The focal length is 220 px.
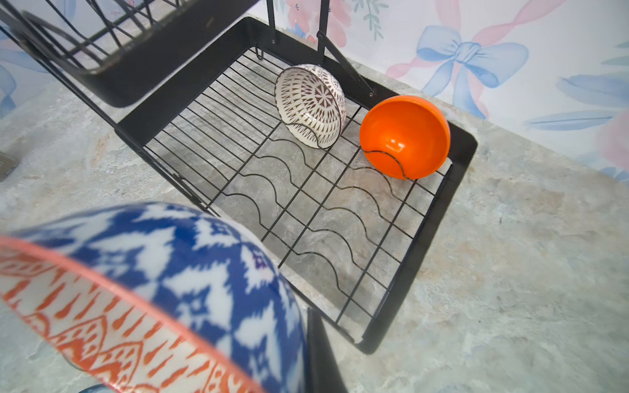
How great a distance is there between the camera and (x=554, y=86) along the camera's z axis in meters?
0.304

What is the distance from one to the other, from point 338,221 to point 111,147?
392 mm

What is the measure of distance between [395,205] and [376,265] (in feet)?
0.291

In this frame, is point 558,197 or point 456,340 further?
point 558,197

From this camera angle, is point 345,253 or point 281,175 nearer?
point 345,253

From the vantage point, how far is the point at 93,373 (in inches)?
4.13

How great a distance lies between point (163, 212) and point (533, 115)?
0.506 meters

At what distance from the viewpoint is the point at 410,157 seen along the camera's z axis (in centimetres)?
30.6

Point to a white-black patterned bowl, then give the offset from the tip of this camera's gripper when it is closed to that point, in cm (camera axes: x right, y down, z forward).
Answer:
(312, 105), offset (2.2, -18.4, 25.0)

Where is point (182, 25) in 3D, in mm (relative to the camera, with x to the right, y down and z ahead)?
(-53, -74, 101)

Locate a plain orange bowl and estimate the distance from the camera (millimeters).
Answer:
(405,136), 299 millimeters

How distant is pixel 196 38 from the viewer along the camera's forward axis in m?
0.109

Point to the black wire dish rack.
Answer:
[464,149]

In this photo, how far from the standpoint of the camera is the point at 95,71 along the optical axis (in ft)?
0.283

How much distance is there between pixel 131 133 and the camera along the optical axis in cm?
31.8

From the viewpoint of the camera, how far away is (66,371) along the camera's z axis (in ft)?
0.860

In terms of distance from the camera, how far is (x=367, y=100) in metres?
0.343

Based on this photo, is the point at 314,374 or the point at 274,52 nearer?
the point at 314,374

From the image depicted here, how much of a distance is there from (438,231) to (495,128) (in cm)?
21.3

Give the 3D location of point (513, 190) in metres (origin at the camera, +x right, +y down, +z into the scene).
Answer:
(0.327, -0.009, 0.333)
